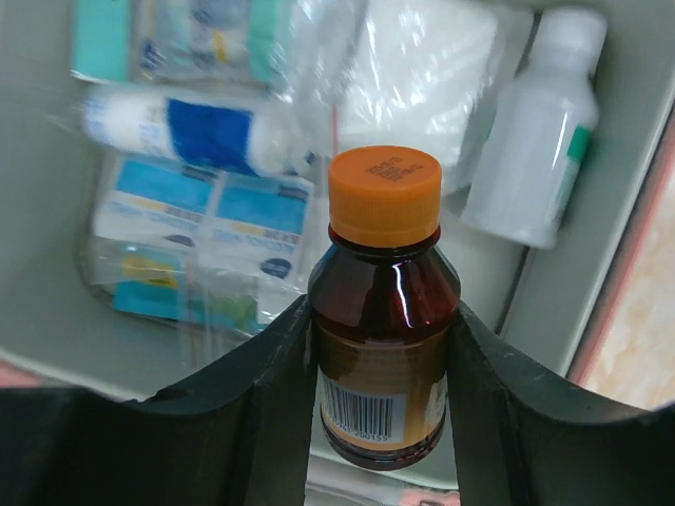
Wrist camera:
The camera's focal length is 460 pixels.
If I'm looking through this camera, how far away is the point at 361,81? 211 mm
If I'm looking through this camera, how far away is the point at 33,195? 219 mm
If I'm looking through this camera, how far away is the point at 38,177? 219 mm
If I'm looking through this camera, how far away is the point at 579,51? 184 mm
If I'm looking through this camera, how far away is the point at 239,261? 214 mm
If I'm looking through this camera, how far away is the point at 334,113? 213 mm
